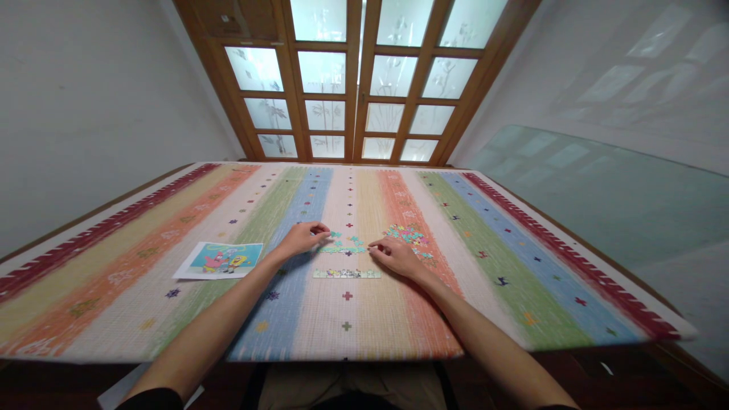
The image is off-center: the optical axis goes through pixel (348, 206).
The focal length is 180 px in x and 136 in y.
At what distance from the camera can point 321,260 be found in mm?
428

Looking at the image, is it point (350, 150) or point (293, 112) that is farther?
point (350, 150)

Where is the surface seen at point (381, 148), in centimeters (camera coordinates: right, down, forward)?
(41.5, -97.4, 224.9)

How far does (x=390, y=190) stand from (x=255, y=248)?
52.6 cm

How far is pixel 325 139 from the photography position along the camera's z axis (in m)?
2.113

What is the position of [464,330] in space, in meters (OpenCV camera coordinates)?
(0.188, 0.267, 0.287)

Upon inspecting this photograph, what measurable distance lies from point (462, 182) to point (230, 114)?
91.11 inches

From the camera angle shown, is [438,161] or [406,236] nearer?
[406,236]

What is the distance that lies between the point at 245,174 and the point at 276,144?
1.634m

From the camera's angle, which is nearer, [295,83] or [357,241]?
[357,241]

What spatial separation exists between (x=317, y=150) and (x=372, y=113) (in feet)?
2.746

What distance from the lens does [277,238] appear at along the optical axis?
0.477 metres

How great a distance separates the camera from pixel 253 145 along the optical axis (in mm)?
2140

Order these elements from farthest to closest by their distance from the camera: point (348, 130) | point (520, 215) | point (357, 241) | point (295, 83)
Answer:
point (348, 130)
point (295, 83)
point (520, 215)
point (357, 241)

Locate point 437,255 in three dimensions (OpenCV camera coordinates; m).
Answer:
(0.226, 0.168, 0.453)

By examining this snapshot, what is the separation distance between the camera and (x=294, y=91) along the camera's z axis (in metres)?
1.689

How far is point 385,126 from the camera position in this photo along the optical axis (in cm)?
202.9

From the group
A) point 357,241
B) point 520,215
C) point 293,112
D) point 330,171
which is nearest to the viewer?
point 357,241

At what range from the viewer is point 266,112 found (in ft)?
6.067

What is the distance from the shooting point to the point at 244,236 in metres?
0.480

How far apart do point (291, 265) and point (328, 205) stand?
280mm

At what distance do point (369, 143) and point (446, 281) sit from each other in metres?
2.140

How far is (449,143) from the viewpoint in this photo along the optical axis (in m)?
2.106
